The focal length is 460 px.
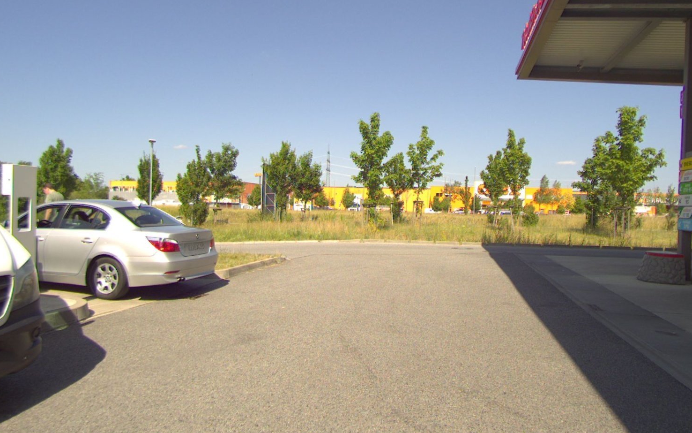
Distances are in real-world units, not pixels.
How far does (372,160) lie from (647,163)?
44.3ft

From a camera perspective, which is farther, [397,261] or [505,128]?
[505,128]

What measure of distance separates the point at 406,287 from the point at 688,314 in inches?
166

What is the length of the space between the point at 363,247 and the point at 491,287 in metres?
8.52

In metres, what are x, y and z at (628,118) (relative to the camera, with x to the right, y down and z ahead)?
(13.69, -4.54, 22.85)

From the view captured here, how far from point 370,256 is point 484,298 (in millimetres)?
6357

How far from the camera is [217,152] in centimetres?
3300

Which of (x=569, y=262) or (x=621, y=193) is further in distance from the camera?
(x=621, y=193)

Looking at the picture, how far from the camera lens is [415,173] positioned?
93.8ft

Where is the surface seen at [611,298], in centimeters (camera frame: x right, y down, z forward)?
(451, 134, 807)

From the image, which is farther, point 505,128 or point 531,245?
point 505,128

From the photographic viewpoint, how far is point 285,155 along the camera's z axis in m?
30.0

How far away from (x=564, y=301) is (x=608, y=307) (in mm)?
600

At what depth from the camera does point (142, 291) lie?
7530 millimetres

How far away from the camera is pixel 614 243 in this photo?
19.2 m

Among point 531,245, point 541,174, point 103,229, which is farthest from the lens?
point 541,174

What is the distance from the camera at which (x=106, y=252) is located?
6717 mm

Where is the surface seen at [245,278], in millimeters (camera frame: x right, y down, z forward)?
(-2022, 1196, 9206)

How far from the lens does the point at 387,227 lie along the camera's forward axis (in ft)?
88.6

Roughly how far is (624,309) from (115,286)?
7.68 meters

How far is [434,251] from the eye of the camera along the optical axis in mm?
15608

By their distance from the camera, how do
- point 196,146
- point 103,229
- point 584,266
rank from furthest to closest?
point 196,146, point 584,266, point 103,229

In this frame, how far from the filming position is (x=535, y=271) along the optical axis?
35.2ft
